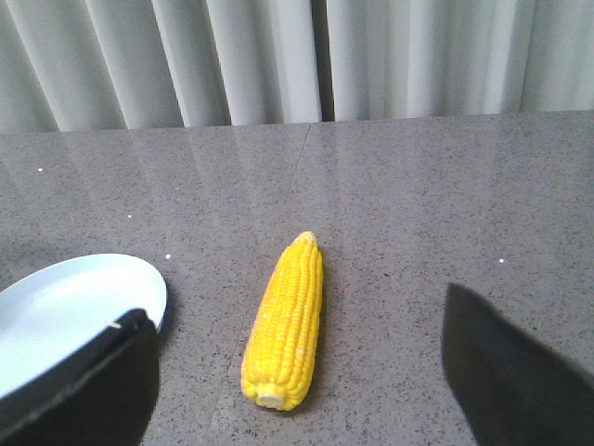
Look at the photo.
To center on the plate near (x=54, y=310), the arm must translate left.
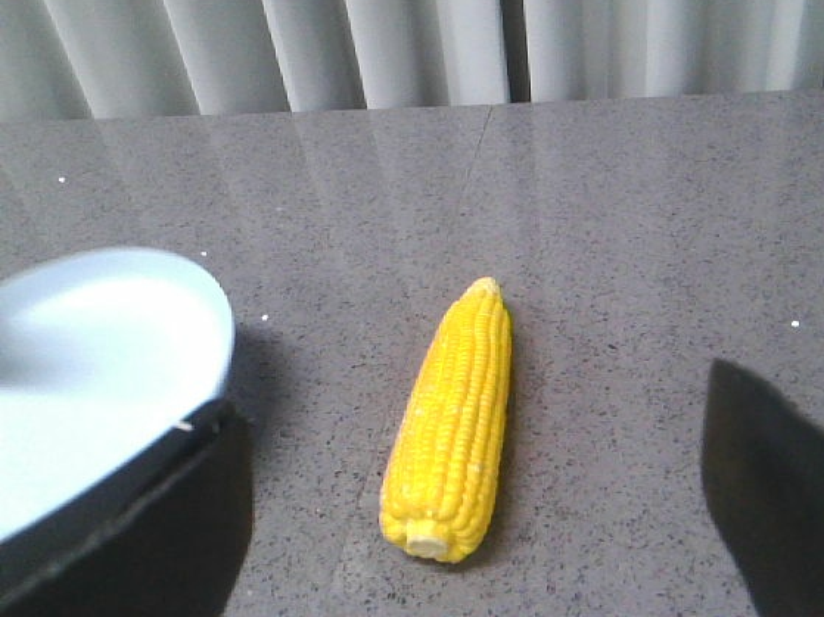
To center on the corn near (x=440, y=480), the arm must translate left.
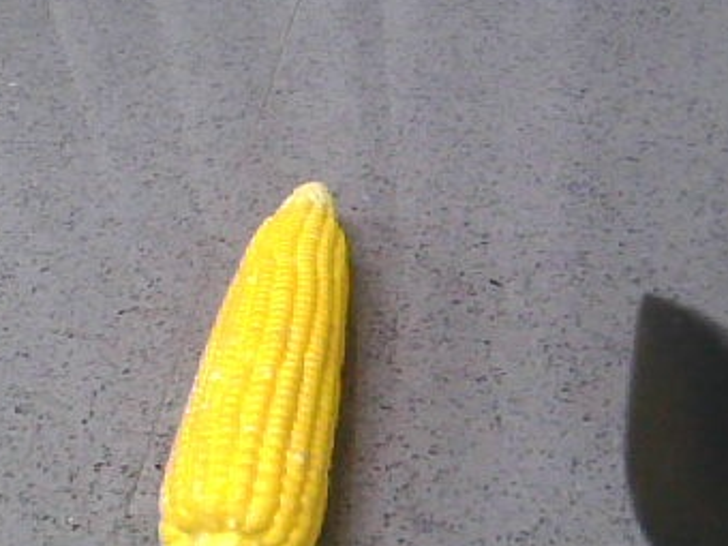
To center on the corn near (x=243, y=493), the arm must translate left.
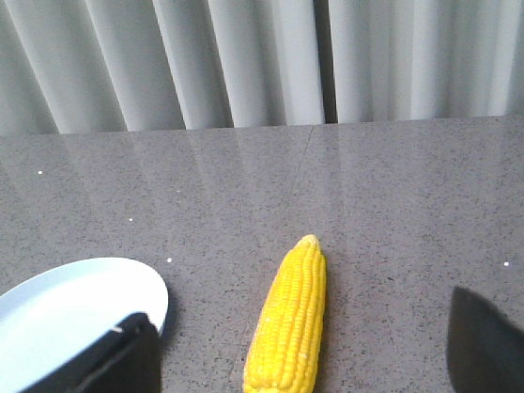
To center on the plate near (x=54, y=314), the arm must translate left.
